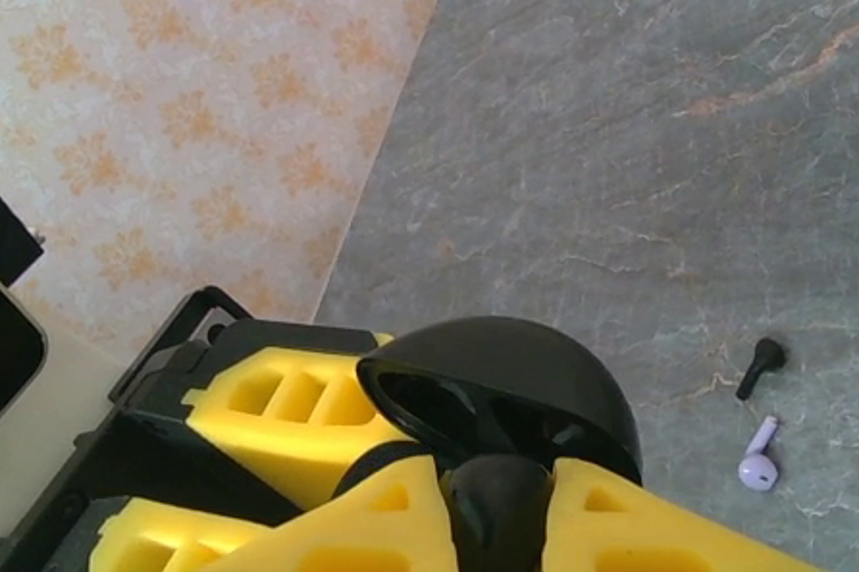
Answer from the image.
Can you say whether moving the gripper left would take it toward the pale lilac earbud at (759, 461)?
no

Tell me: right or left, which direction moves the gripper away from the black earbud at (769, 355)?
left

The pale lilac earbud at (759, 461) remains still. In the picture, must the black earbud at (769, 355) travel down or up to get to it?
down

